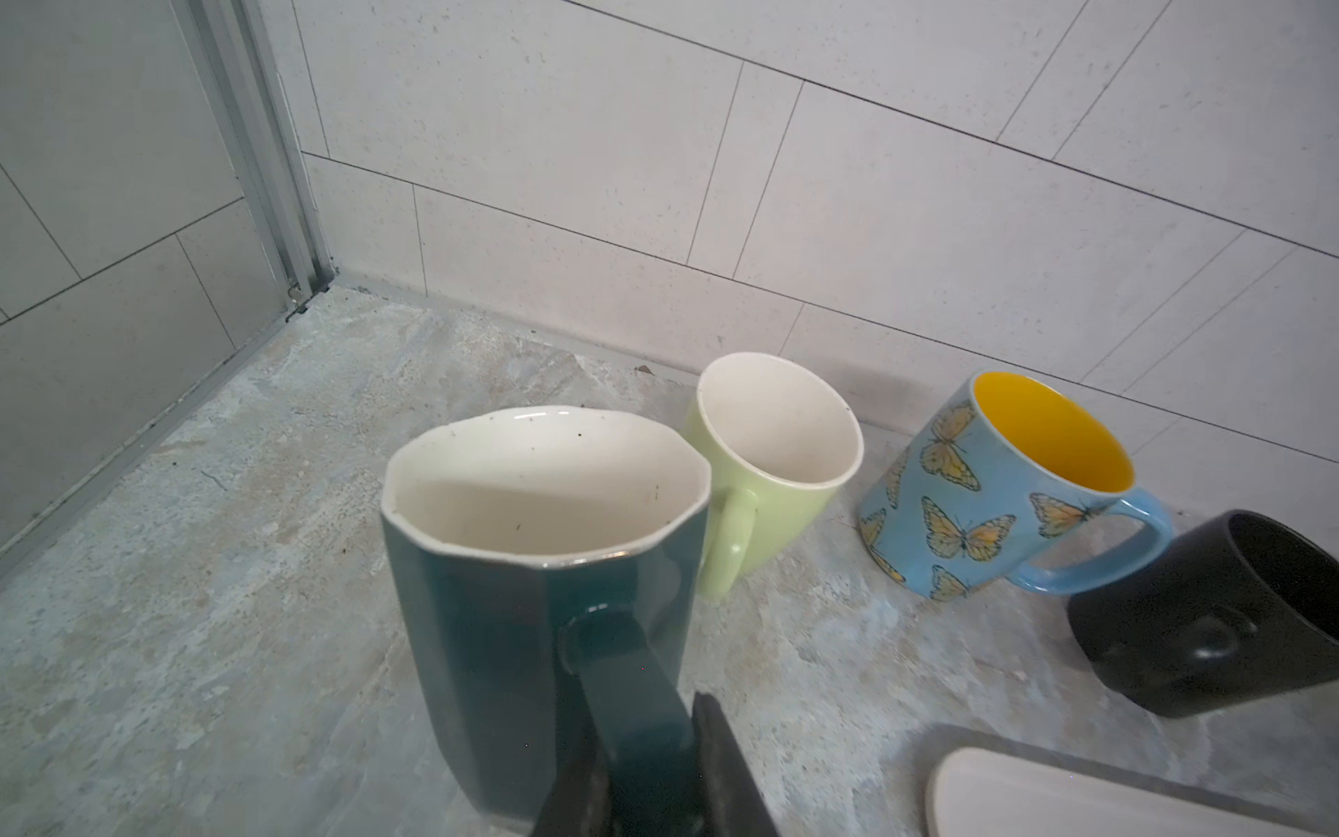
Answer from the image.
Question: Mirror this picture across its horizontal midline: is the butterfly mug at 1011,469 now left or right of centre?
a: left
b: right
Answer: b: right

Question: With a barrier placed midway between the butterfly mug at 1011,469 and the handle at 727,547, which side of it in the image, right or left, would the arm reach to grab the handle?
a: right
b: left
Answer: b: left

